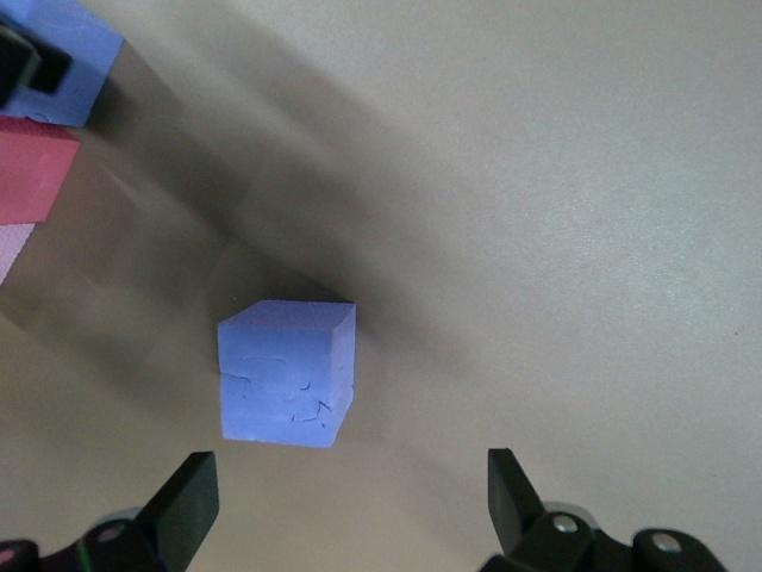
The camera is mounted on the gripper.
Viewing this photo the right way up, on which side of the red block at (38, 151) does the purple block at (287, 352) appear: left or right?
Right.
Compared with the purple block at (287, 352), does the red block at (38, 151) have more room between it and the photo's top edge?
No.
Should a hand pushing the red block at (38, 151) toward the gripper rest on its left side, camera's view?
Yes.
